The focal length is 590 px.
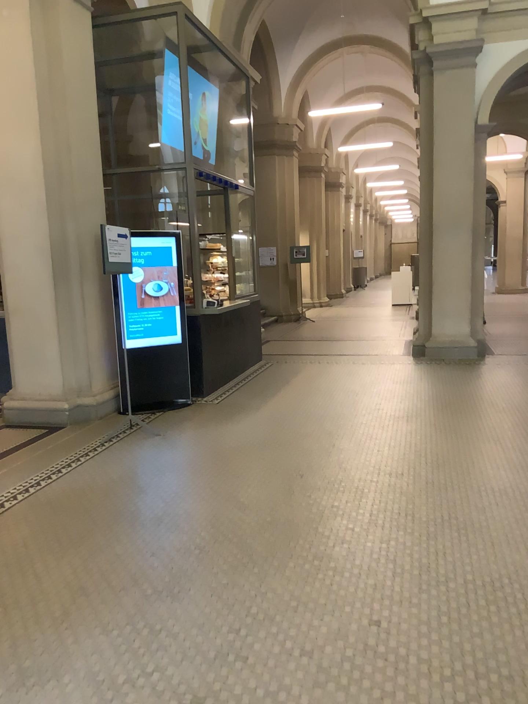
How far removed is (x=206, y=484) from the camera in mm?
3916

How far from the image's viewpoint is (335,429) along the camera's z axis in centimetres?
498

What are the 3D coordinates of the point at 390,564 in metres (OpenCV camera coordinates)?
(0.61, 1.03, 2.83)

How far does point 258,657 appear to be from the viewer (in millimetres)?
2205

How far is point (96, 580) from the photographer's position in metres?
2.77

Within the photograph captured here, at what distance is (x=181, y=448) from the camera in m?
4.67

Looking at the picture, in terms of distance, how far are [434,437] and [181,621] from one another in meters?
2.81

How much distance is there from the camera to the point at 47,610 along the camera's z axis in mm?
2561

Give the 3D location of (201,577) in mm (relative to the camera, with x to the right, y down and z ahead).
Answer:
(-304, 1076, 2770)

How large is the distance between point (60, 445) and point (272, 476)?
6.36ft

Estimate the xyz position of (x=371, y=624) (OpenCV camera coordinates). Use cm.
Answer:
(43, 111, 237)

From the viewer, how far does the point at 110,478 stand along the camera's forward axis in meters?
4.07

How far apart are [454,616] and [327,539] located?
0.84 m

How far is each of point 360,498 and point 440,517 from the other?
1.67ft

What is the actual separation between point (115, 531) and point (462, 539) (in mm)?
1873

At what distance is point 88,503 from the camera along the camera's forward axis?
3.67m

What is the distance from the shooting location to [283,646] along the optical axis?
7.42 feet
